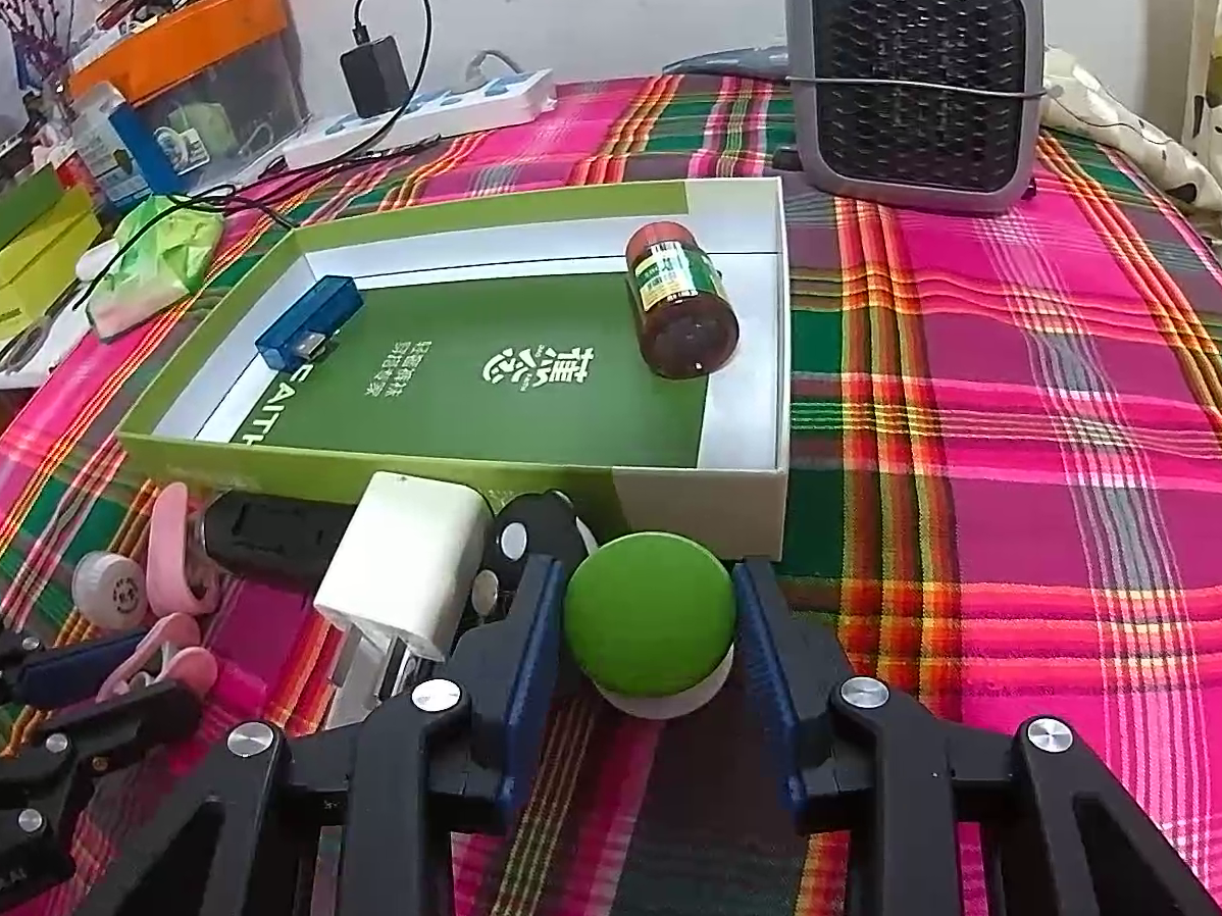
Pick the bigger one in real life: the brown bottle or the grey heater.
grey heater

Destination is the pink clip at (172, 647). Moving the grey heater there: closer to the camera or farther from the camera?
closer

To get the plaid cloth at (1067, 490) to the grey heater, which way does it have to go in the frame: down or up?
up

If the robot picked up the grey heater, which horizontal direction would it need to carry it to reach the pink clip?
left

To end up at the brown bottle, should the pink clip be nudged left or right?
right

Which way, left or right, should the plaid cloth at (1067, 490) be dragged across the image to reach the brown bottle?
left

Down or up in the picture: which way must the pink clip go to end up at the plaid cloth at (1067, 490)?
up

